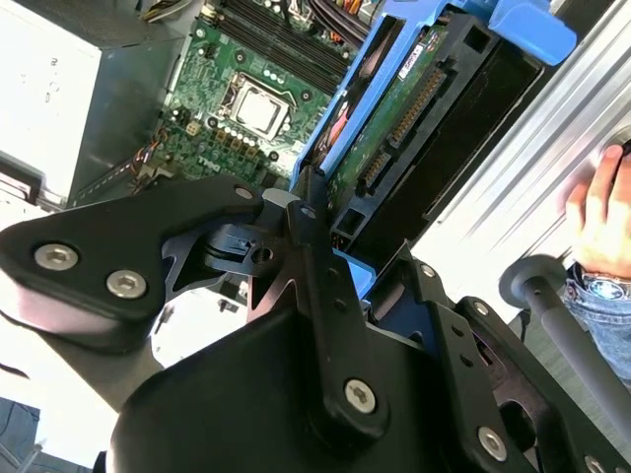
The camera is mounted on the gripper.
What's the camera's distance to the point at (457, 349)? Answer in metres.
It's roughly 0.089 metres from the lens.
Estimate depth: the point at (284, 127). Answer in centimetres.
That's 41.1 centimetres.
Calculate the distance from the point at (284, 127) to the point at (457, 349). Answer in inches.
Best guess: 14.0 inches.
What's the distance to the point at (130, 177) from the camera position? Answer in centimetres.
Depth: 42.5 centimetres.
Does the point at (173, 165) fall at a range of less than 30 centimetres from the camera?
no
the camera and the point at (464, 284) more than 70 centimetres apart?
no
